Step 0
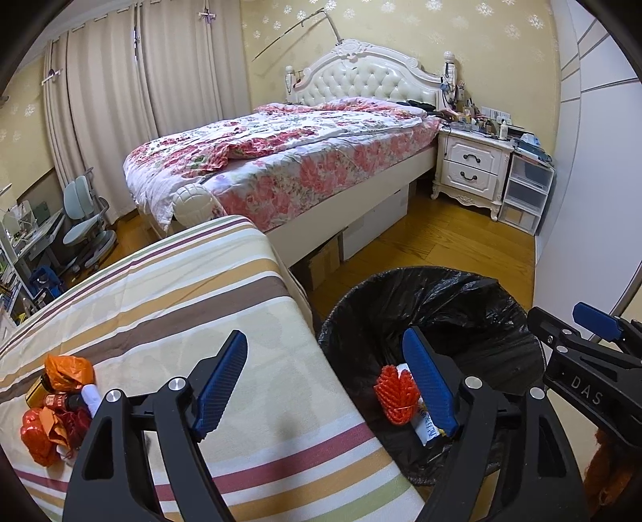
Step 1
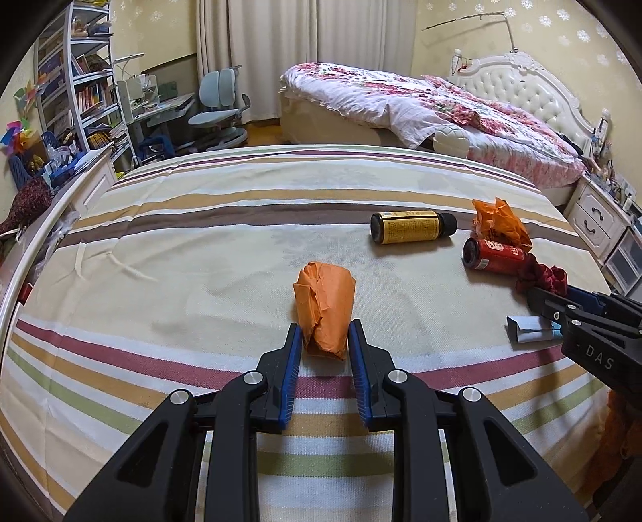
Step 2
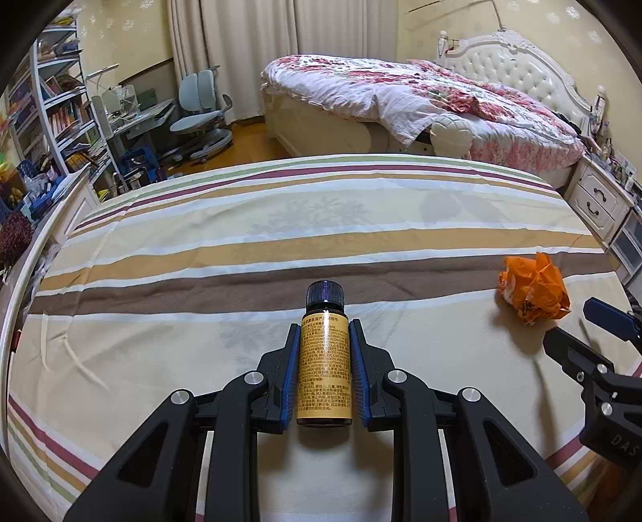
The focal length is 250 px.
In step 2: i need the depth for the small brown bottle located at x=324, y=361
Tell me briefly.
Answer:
Somewhere near 96 mm.
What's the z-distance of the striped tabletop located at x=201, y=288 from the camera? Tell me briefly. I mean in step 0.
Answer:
About 221 mm.
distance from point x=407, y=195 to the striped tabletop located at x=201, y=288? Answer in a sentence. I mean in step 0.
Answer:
The distance is about 1463 mm.
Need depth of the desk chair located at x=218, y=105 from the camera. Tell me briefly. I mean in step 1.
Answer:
1759 mm, roughly.
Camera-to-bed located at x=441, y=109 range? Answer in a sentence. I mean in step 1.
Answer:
The camera is 534 mm from the bed located at x=441, y=109.
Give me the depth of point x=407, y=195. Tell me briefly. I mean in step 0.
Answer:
1442 mm.
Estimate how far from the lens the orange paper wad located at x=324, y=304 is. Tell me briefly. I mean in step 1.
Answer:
Maybe 119 mm.
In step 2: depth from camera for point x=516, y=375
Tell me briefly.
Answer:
101 mm or so.
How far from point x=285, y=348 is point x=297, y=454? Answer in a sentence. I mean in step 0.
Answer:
I get 77 mm.
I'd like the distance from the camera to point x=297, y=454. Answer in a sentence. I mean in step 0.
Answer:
Point x=297, y=454 sits about 112 mm away.
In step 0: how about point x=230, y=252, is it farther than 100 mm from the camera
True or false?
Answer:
true
